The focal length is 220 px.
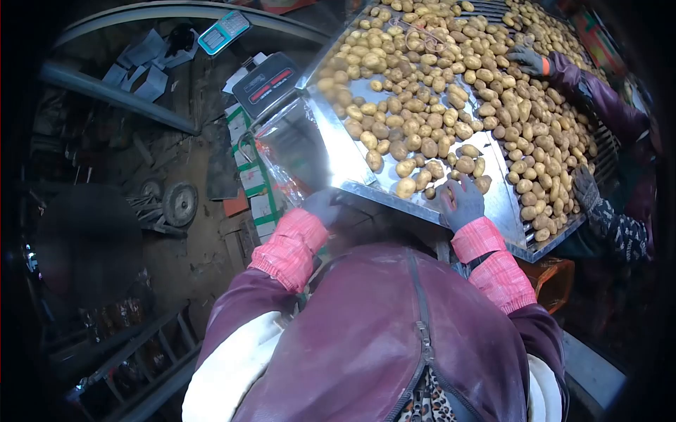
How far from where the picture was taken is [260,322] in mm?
209

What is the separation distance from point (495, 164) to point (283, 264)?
0.55 m

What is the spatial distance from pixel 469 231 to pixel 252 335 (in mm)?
395

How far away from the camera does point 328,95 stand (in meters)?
0.47

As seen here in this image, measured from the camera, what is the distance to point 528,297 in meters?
0.23

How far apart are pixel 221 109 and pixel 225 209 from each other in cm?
76.0

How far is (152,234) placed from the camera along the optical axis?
1.49 metres

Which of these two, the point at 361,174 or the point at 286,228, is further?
the point at 361,174

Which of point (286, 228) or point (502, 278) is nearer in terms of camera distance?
point (502, 278)

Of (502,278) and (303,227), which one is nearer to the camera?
(502,278)

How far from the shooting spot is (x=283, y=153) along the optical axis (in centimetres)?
121.4

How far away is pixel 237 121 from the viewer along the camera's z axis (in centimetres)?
133.6

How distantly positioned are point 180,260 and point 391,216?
1693 millimetres

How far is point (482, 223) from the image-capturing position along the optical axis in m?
0.36

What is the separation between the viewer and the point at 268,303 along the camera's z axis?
267 mm

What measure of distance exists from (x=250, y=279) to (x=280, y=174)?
0.32 m

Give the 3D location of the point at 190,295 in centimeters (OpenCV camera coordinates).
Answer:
(-120.6, 68.4, 135.9)

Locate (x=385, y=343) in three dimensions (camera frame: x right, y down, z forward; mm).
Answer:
(35, 100, 138)

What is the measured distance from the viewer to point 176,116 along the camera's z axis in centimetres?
142.1

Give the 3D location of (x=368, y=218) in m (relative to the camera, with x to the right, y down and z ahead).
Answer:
(0.158, 0.042, 1.169)

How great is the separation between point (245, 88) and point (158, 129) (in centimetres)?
155.8

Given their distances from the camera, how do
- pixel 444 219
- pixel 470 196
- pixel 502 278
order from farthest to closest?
pixel 444 219, pixel 470 196, pixel 502 278

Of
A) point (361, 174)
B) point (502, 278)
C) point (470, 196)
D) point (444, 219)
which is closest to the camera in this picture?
point (502, 278)
